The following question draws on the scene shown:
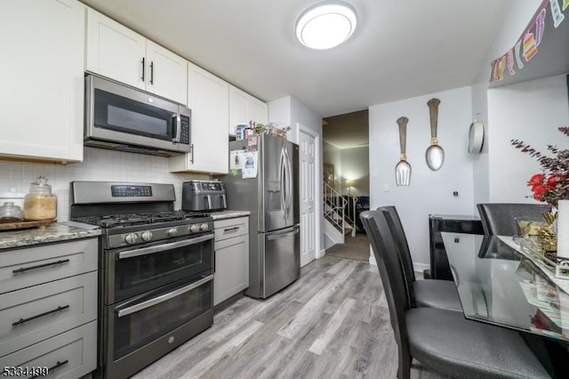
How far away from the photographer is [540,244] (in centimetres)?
108

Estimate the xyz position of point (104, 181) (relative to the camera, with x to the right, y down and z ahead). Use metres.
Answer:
(-1.48, -0.07, 1.85)

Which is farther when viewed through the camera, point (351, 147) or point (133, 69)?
point (351, 147)

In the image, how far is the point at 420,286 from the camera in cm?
149

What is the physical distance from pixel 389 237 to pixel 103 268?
5.22ft

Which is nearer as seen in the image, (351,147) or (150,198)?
(150,198)

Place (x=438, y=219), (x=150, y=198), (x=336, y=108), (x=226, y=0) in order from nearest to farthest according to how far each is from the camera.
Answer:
(x=226, y=0) → (x=150, y=198) → (x=438, y=219) → (x=336, y=108)

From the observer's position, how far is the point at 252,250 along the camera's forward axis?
2404 mm

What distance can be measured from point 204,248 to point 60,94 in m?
1.40

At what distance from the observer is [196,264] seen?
1.76 meters

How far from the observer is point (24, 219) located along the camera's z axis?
4.54 feet

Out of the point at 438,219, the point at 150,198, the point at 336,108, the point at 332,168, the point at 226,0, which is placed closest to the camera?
the point at 226,0

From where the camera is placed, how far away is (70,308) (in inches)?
46.5

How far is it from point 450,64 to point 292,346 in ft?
10.3

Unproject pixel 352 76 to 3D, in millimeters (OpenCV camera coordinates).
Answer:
(799, -1332, 2635)

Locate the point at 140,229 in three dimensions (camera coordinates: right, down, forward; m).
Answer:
(-0.90, 0.25, 1.41)

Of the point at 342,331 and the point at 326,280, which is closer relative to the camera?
the point at 342,331

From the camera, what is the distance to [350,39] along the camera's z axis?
1.98 metres

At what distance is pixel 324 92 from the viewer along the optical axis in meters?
3.08

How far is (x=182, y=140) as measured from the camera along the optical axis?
2078mm

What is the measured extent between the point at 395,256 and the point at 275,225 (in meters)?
1.53

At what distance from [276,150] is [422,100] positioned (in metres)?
2.39

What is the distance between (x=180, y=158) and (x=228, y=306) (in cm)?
154
